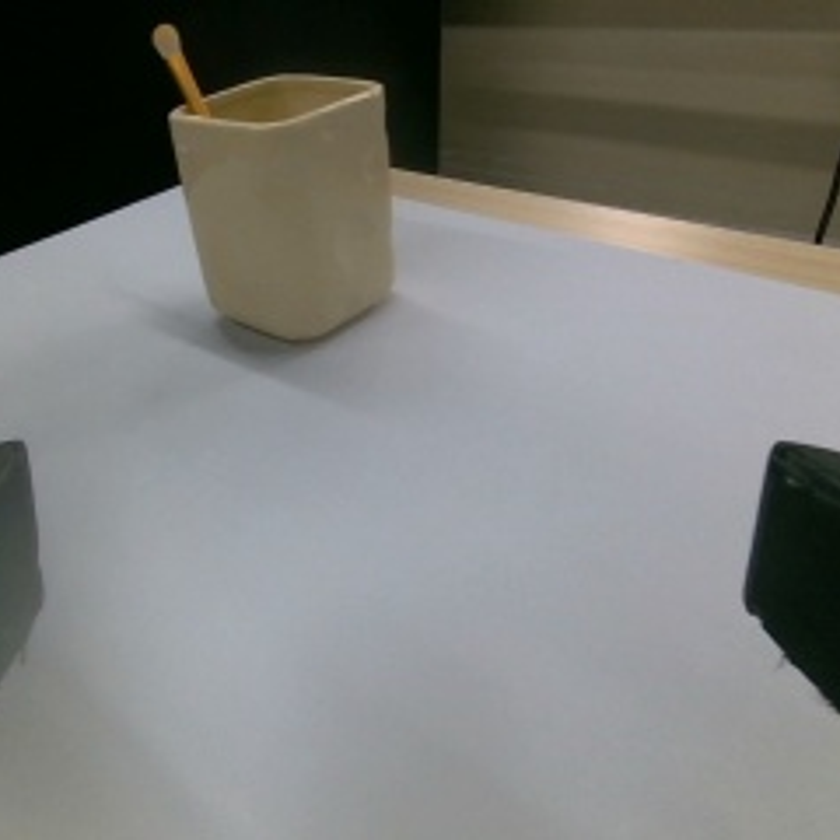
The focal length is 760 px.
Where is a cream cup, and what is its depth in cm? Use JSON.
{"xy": [295, 197], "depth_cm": 33.7}
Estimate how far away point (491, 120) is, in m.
1.588
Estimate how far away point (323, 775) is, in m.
0.199
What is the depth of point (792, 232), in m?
1.335
